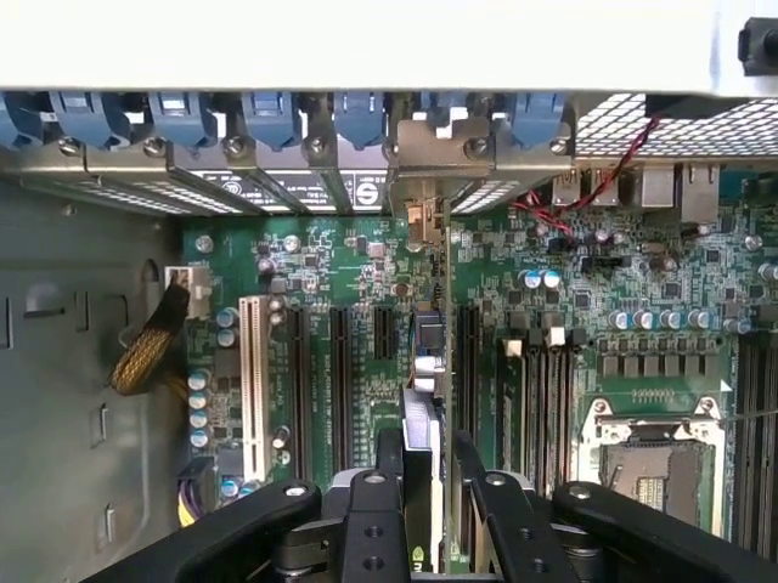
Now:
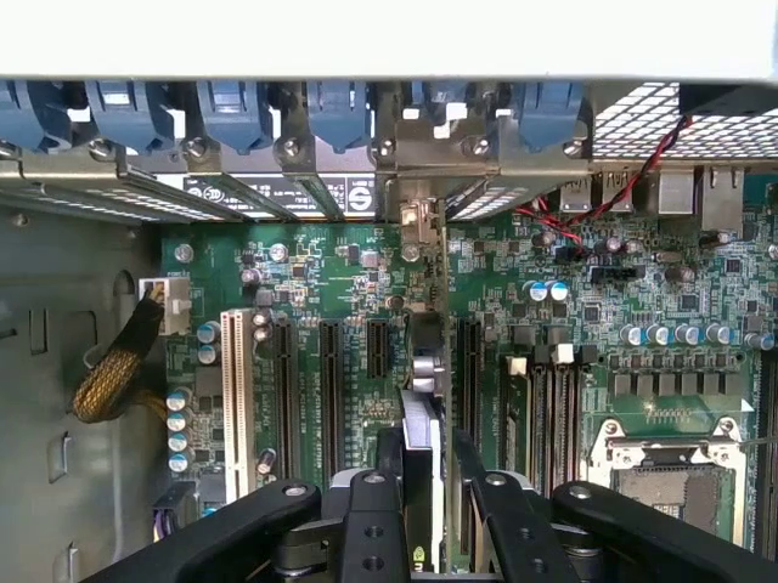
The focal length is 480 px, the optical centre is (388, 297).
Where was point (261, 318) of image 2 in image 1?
[277, 304]
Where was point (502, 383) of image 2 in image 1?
[499, 364]
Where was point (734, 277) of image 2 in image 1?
[714, 266]
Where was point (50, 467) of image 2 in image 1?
[91, 433]
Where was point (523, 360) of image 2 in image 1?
[518, 342]
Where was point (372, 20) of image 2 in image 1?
[395, 45]
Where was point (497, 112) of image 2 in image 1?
[493, 115]
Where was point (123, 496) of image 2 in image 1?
[150, 467]
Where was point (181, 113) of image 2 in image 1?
[223, 116]
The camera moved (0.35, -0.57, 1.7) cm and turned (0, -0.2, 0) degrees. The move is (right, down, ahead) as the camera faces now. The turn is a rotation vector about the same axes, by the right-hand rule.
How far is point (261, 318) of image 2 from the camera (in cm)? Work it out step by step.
Match in image 1: (277, 304)
Lens distortion: small
With the camera's turn undone = (277, 304) rotated by (0, 0.2, 0) degrees = (279, 304)
Shift in x = 279 - 261 = 18 px
Pixels from centre = 279 - 388 = -109 px
Depth = (focal length · move right - pixels from centre · move ahead) / shift = (480 · 0.35 - (-109) · 1.7) / 18 = (168 - (-185.3)) / 18 = 353.3 / 18 = 19.6 cm
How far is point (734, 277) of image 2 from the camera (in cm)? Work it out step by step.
Match in image 1: (714, 266)
Lens distortion: small
With the camera's turn undone = (714, 266) rotated by (0, 0.2, 0) degrees = (716, 266)
Shift in x = 716 - 734 = -18 px
Pixels from centre = 716 - 388 = 328 px
Depth = (focal length · move right - pixels from centre · move ahead) / shift = (480 · 0.35 - 328 · 1.7) / (-18) = (168 - 557.6) / (-18) = -389.6 / (-18) = 21.6 cm
